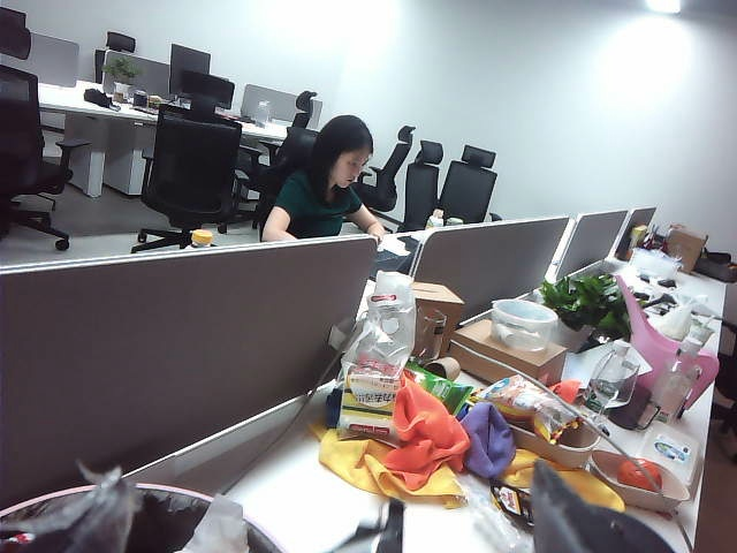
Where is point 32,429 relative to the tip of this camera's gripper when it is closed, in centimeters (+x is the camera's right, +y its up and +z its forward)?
(-36.4, -12.6, 47.2)

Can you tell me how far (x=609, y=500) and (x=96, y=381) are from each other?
2.791ft

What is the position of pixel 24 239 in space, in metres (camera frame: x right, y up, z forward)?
(-1.933, 0.212, 2.871)

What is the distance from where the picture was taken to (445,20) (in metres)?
4.63

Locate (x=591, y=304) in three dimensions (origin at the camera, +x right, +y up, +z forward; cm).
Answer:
(59.0, -7.5, 145.4)

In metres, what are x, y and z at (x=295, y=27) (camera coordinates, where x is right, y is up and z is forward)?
(-0.812, 2.455, 5.142)

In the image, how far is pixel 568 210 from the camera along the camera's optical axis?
4.29 metres

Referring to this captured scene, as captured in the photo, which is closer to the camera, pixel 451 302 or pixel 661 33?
pixel 451 302

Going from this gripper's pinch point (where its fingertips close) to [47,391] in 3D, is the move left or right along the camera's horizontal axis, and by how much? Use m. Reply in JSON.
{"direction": "left", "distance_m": 0.345}

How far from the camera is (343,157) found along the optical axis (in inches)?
77.78

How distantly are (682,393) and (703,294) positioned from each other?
205.8cm

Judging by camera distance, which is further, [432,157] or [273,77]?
[273,77]

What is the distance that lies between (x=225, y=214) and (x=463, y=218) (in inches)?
89.33

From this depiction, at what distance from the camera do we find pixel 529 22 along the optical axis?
4.24 metres

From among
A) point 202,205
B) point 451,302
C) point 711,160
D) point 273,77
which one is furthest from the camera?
point 273,77

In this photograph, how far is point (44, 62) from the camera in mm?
3437

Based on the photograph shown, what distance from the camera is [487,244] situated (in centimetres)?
147.1

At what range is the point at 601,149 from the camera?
406.8 centimetres

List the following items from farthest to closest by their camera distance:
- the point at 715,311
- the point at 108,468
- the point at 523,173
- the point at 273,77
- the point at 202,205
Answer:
the point at 273,77, the point at 523,173, the point at 202,205, the point at 715,311, the point at 108,468

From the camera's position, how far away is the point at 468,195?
466.3 centimetres

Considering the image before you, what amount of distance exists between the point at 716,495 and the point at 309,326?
2460 mm

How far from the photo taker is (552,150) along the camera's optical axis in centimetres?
429.5

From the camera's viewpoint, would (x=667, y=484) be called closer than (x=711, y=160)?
Yes

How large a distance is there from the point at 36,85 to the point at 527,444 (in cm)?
305.7

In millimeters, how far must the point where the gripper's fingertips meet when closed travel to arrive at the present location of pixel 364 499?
789

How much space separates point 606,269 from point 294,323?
2.58 metres

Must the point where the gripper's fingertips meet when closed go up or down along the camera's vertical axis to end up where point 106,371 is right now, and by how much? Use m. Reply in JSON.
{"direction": "down", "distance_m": 0.072}
